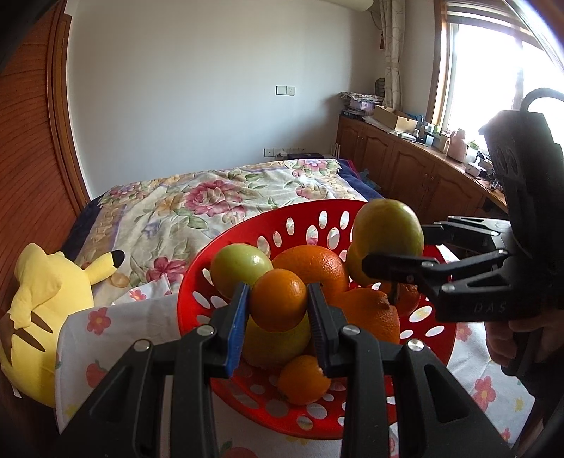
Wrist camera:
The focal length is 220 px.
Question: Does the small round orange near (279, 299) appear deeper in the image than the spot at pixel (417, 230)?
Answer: nope

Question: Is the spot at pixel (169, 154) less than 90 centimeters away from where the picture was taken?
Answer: nope

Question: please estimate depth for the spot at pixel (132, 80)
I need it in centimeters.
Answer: roughly 105.2 centimeters

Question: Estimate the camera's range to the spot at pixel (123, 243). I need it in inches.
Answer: roughly 24.7 inches

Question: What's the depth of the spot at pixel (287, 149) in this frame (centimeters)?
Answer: roughly 194.9 centimeters

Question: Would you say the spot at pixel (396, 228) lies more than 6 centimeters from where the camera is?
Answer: yep

